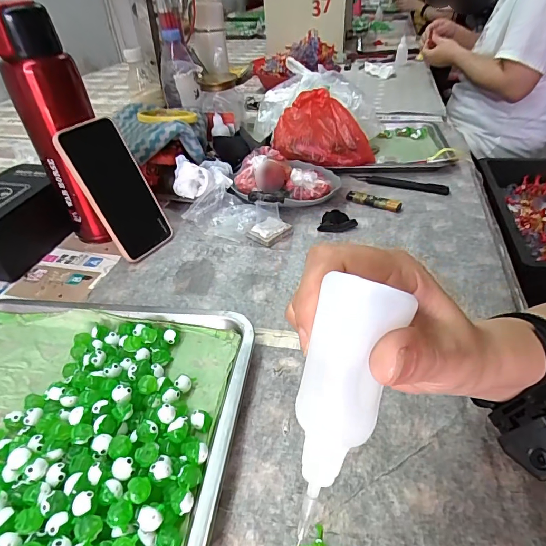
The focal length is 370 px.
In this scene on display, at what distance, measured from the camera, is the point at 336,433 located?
0.133m

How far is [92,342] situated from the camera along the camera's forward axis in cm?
35.9

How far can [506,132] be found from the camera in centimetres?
101.5

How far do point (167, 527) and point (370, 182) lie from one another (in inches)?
20.80

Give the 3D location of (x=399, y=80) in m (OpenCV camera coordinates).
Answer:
(0.368, -0.559, 1.110)

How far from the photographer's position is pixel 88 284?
0.455 meters

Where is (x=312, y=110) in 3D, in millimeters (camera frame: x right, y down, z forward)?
(62, -257, 605)

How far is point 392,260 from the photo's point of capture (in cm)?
15.7

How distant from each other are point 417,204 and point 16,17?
0.510 m

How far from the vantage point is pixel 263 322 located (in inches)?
15.19

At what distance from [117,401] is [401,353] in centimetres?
25.6

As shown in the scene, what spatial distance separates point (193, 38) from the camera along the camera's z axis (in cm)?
88.7

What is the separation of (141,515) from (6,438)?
5.72 inches

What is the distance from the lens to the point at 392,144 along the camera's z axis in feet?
2.350

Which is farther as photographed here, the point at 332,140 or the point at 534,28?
the point at 534,28

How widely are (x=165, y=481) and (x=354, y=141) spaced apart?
1.757 ft

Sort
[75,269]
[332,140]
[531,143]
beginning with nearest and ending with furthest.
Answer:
[75,269] → [332,140] → [531,143]

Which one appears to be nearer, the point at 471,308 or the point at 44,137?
the point at 471,308

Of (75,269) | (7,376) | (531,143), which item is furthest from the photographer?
(531,143)

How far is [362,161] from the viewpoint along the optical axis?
607 millimetres

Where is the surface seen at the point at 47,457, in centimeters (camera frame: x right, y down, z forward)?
(-15.8, 13.0, 26.0)

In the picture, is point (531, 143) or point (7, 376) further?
point (531, 143)

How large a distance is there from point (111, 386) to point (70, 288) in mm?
194
